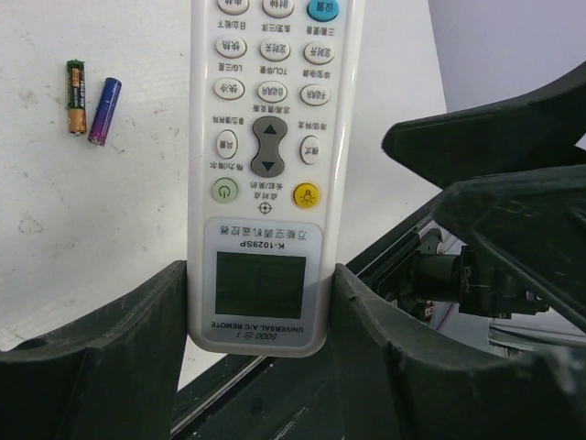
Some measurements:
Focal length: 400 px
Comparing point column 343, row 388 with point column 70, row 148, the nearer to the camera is point column 343, row 388.
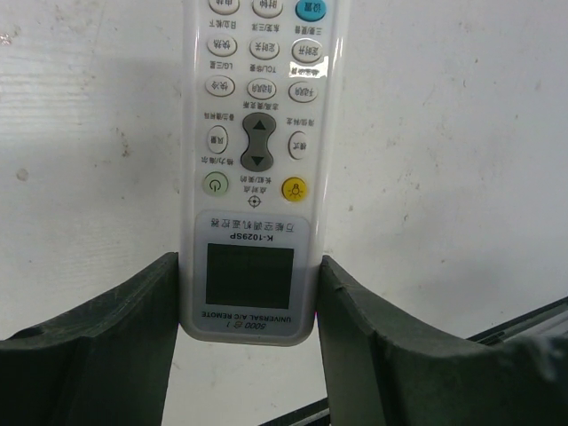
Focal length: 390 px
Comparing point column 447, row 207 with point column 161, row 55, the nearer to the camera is point column 161, row 55.
